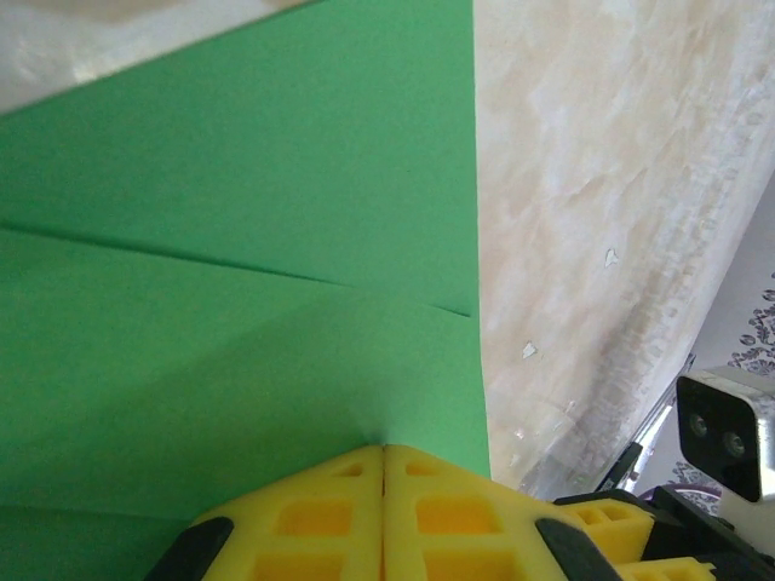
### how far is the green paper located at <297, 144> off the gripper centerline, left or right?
left by 1.1 centimeters

